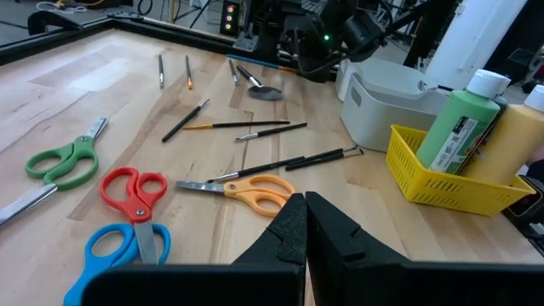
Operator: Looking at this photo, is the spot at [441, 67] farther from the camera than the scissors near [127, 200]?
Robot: Yes.
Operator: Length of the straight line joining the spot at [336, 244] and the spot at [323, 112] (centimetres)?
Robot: 48.1cm.
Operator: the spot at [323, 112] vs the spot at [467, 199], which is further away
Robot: The spot at [323, 112].
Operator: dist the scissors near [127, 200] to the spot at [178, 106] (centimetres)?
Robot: 21.2cm.
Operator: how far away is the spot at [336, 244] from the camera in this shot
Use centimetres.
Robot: 6.5cm.
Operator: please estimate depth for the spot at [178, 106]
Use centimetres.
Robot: 42.3cm.
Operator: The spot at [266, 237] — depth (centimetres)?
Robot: 6.9cm.
